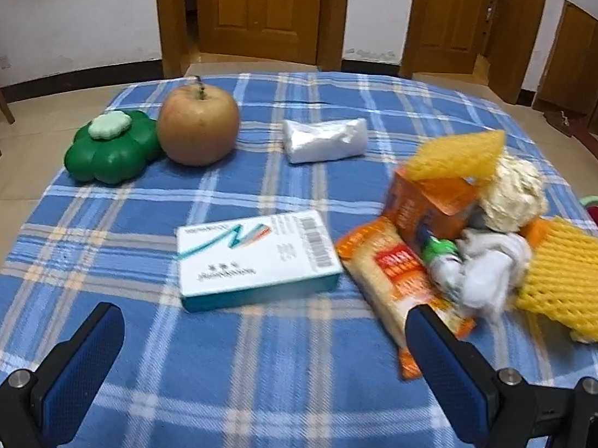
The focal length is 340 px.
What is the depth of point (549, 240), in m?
0.167
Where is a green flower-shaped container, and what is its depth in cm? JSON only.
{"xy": [120, 160], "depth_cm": 24.8}
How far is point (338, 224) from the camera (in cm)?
22.9
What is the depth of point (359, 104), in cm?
36.0
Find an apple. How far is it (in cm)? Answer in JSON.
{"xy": [199, 117], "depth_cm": 23.9}
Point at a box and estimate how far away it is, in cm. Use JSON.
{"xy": [266, 258], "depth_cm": 18.4}
